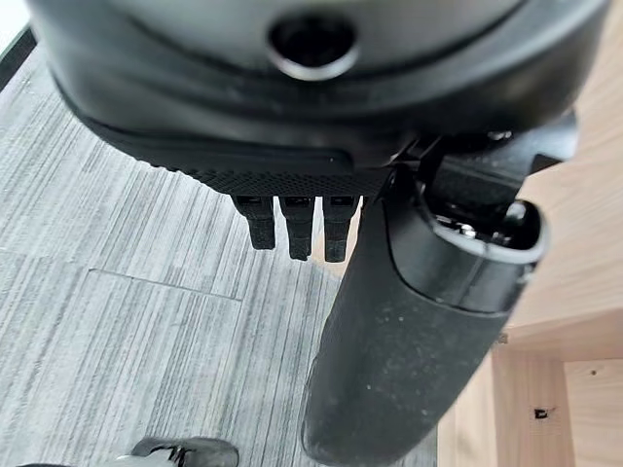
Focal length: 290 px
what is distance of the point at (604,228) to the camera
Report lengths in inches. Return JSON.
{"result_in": 12.8}

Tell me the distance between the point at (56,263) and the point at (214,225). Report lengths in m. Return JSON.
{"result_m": 0.305}

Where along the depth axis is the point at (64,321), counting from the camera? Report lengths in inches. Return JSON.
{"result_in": 21.9}

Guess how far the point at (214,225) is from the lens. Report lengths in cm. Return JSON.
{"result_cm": 71.3}

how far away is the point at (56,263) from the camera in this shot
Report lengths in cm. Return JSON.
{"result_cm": 58.9}

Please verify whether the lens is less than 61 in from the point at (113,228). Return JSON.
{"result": true}

